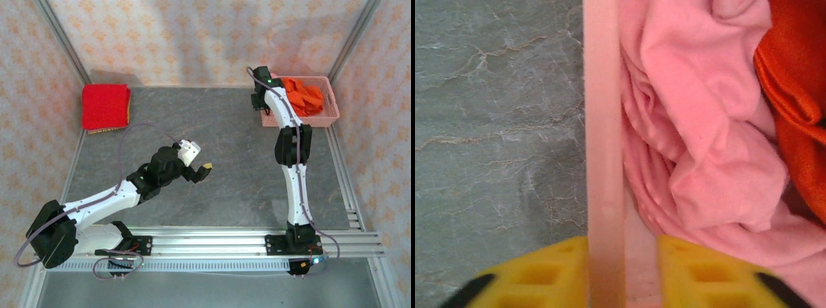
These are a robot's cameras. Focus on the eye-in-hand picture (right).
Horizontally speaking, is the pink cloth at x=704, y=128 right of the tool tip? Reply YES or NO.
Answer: YES
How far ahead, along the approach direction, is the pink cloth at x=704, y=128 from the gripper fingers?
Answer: about 0.032 meters
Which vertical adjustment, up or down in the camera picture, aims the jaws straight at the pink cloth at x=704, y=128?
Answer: up
